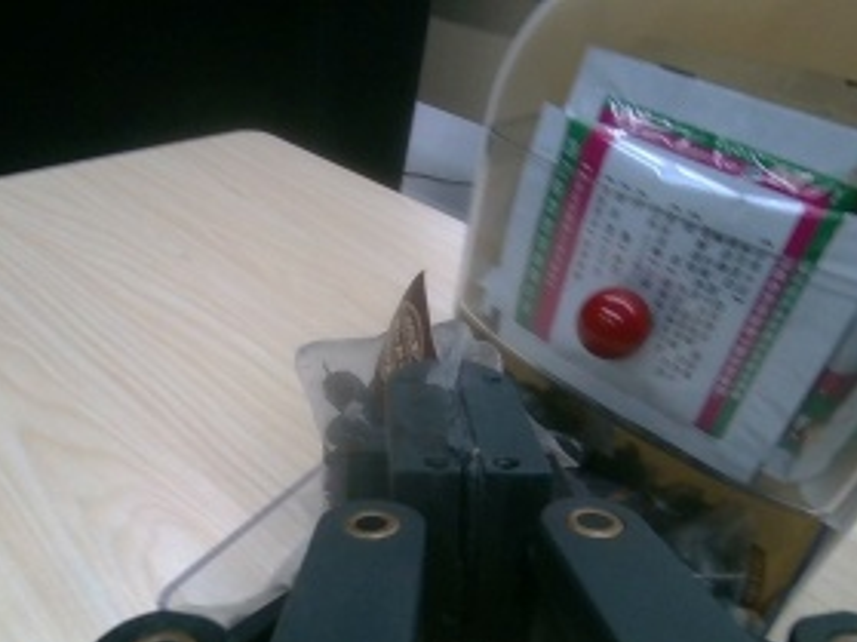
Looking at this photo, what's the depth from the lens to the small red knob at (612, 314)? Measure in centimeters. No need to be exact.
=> 16 cm
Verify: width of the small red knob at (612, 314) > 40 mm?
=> no
